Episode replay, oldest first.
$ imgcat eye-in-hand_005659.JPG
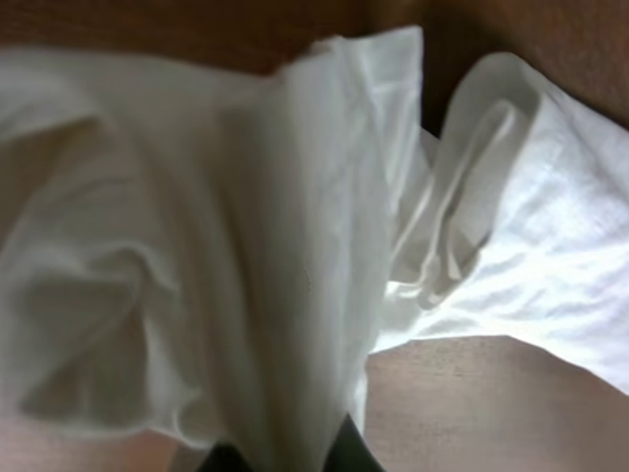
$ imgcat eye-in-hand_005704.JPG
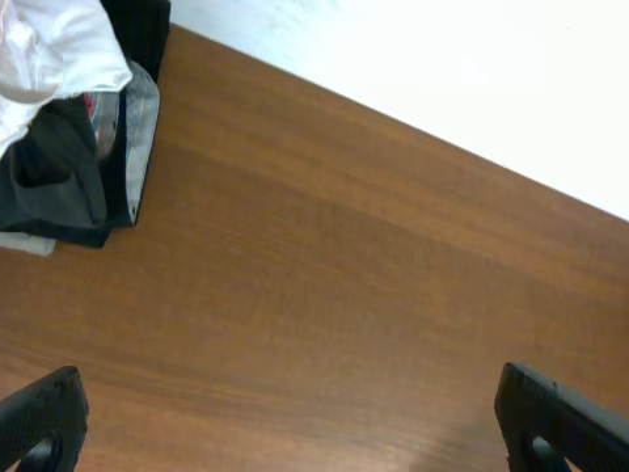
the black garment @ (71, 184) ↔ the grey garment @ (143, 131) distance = 131 millimeters.
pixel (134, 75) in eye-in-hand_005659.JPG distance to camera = 178 millimeters.
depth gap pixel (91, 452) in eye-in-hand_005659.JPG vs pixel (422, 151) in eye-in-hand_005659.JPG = 82 millimeters.
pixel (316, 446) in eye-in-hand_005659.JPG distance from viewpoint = 61 millimeters.
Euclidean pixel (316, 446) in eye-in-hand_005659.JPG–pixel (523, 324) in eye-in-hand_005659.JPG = 235 millimeters.
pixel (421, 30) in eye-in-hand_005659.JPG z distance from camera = 186 millimeters.
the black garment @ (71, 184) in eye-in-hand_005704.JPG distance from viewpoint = 331 millimeters.
